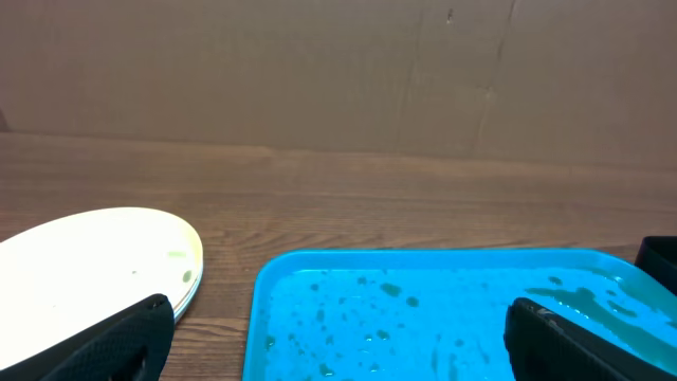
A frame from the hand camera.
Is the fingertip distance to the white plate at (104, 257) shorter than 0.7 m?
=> Yep.
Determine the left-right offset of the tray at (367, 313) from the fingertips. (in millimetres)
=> 25 mm right.
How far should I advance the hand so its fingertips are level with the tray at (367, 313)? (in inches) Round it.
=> 6 in.
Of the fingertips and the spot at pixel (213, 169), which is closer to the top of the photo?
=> The spot at pixel (213, 169).
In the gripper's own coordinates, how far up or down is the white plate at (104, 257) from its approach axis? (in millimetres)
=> 126 mm down.
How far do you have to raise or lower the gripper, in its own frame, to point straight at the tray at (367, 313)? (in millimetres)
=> 158 mm down.
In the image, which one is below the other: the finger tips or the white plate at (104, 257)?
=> The finger tips.
